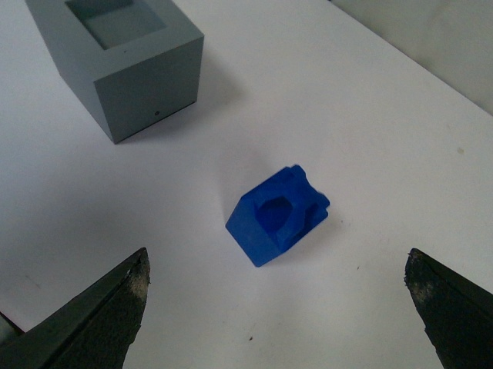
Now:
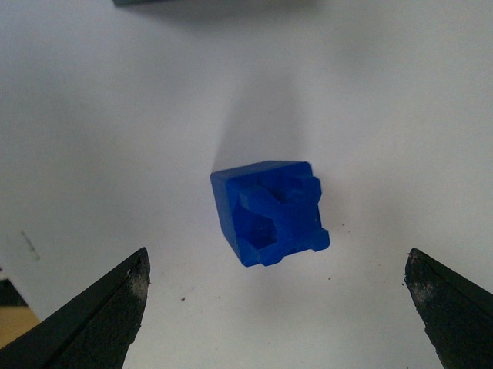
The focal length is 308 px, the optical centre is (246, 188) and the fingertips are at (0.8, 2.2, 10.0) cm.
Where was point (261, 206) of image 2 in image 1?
[273, 192]
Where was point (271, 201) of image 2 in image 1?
[278, 185]
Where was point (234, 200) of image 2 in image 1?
[252, 207]
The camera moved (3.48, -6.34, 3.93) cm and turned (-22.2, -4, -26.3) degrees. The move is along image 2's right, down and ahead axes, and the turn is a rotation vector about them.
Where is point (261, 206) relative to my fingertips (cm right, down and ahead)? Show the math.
In image 1: (273, 192)
Lens distortion: small
With the camera's turn undone = (273, 192) rotated by (22.2, 4, 26.3) degrees = (320, 89)
Disparity in y = 89 - 206 = -117 px
Pixels from centre = 89 - 188 = -99 px
Depth = (focal length × move down - pixels from centre × move ahead) / disparity = (308 × (-6.34) - (-99) × 3.93) / (-117) = (-1952.72 - (-389.07)) / (-117) = -1563.65 / (-117) = 13.4 cm
Right of the camera = (x - centre x) × depth / focal length = (261 - 246) × 13.4 / 308 = 0.7 cm
Down from the camera = (y - centre y) × depth / focal length = (206 - 188) × 13.4 / 308 = 0.8 cm
Offset = (right, down, depth) - fingertips = (0.7, 0.8, 13.4) - (0.8, 2.2, 10.0) = (-0.1, -1.4, 3.4) cm
Between the fingers? no
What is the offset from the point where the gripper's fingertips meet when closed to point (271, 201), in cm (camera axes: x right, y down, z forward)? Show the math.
In image 1: (278, 185)
Lens distortion: small
With the camera's turn undone = (278, 185) rotated by (22.2, 4, 26.3) degrees = (329, 84)
Disparity in y = 84 - 201 = -117 px
Pixels from centre = 84 - 188 = -104 px
Depth = (focal length × move down - pixels from centre × move ahead) / disparity = (308 × (-6.34) - (-104) × 3.93) / (-117) = (-1952.72 - (-408.72)) / (-117) = -1544 / (-117) = 13.2 cm
Right of the camera = (x - centre x) × depth / focal length = (271 - 246) × 13.2 / 308 = 1.1 cm
Down from the camera = (y - centre y) × depth / focal length = (201 - 188) × 13.2 / 308 = 0.6 cm
Offset = (right, down, depth) - fingertips = (1.1, 0.6, 13.2) - (0.8, 2.2, 10.0) = (0.3, -1.6, 3.2) cm
Between the fingers? no
